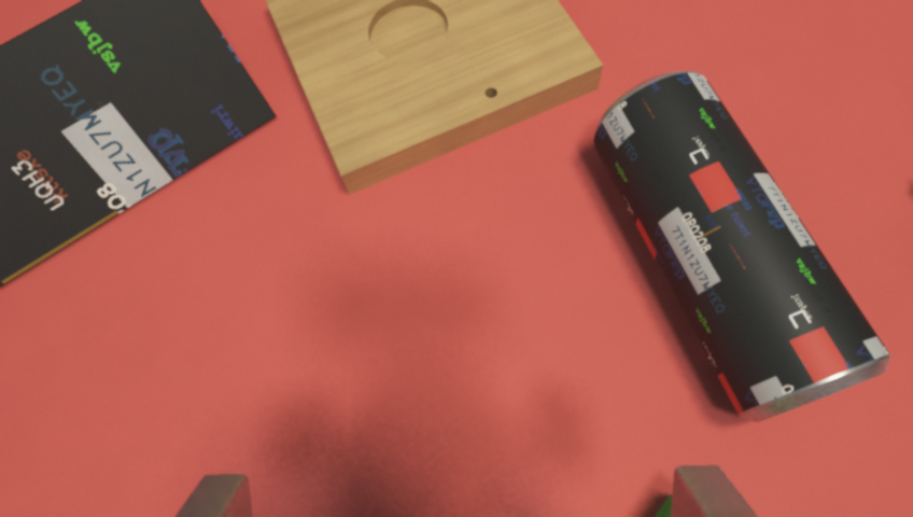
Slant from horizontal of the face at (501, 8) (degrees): 0°
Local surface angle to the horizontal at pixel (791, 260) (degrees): 9°
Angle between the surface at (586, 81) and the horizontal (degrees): 90°
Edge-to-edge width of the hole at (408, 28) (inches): 1.6 in
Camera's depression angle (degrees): 67°
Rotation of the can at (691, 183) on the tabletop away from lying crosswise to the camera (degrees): 70°
